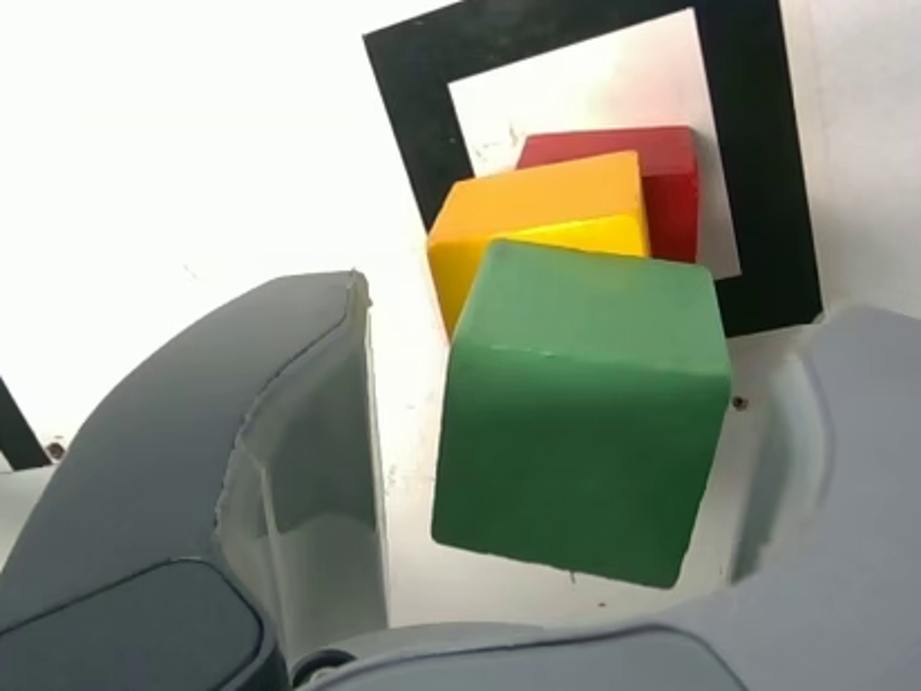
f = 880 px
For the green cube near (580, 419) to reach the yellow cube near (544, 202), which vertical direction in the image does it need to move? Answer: up
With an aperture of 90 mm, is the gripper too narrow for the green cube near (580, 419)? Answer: no
